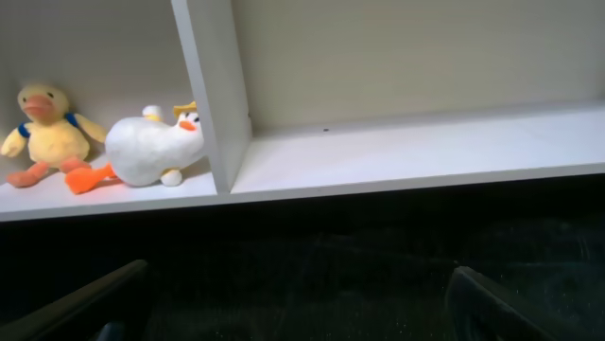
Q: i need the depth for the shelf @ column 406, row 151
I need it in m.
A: 0.363
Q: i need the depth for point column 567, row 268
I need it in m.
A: 0.291
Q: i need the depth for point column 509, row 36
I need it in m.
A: 0.427
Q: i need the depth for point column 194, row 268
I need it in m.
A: 0.353
